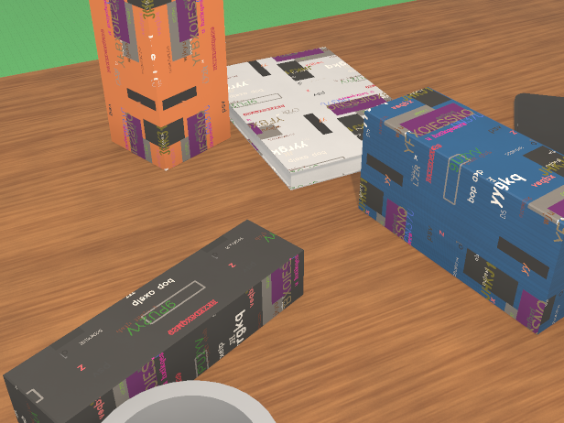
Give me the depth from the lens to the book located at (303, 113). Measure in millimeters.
649
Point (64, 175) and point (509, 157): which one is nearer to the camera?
point (509, 157)
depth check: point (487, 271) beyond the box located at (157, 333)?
yes
